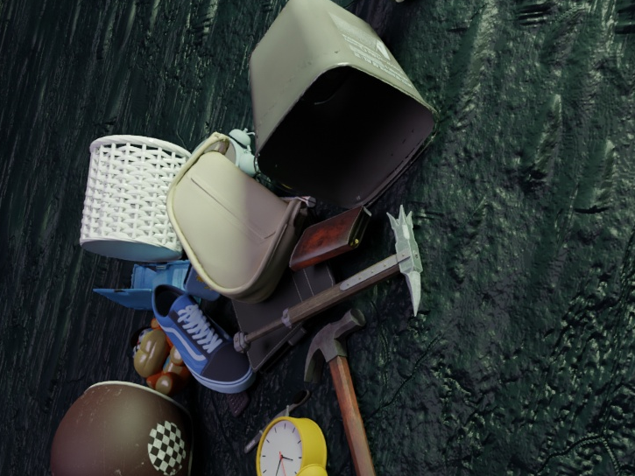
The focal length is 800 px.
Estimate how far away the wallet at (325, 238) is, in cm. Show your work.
Opposite edges: (291, 254), (368, 221)
True size ~ 11.3 cm
Apparent size = sqrt((368 - 291)**2 + (254 - 221)**2) = 84 px
Depth = focal length * true size / apparent size = 800 * 11.3 / 84 = 107.6 cm
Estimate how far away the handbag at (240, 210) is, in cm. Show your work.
Opposite edges: (175, 176), (284, 271)
True size ~ 21.9 cm
Apparent size = sqrt((284 - 175)**2 + (271 - 176)**2) = 145 px
Depth = focal length * true size / apparent size = 800 * 21.9 / 145 = 120.8 cm
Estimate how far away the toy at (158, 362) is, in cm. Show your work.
Opposite edges: (137, 333), (177, 391)
True size ~ 12.3 cm
Apparent size = sqrt((177 - 137)**2 + (391 - 333)**2) = 70 px
Depth = focal length * true size / apparent size = 800 * 12.3 / 70 = 140.6 cm
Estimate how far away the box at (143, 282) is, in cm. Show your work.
Opposite edges: (112, 301), (189, 261)
True size ~ 15.7 cm
Apparent size = sqrt((189 - 112)**2 + (301 - 261)**2) = 87 px
Depth = focal length * true size / apparent size = 800 * 15.7 / 87 = 144.4 cm
